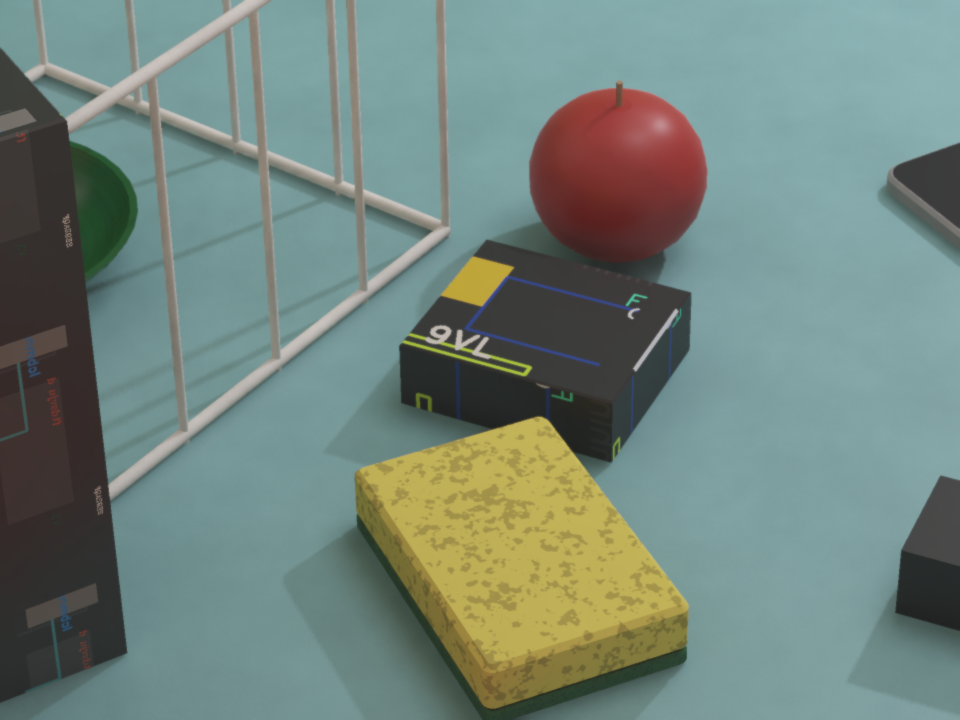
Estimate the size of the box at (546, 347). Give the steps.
Real size ≈ 9.1 cm
Edge pixels: (425, 313), (666, 382)
Size in pixels = √((666 − 425)² + (382 − 313)²) = 251 px
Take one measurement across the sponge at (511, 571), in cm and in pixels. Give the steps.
Real size ≈ 7.6 cm
Edge pixels: (424, 628), (613, 506)
Size in pixels = √((613 − 424)² + (628 − 506)²) = 225 px
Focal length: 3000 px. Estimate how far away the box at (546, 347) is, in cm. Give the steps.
Distance from the camera = focal length × real size / size in pixels = 3000 × 9.1 / 251 = 108.8 cm
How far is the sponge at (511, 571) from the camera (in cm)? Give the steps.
Distance from the camera = focal length × real size / size in pixels = 3000 × 7.6 / 225 = 101.3 cm
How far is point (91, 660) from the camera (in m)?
0.979
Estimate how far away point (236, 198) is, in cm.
120.1
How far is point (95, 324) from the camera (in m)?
1.134
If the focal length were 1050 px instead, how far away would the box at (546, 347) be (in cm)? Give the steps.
Distance from the camera = focal length × real size / size in pixels = 1050 × 9.1 / 251 = 38.1 cm
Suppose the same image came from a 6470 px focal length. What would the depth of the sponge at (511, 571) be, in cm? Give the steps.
Distance from the camera = focal length × real size / size in pixels = 6470 × 7.6 / 225 = 218.5 cm
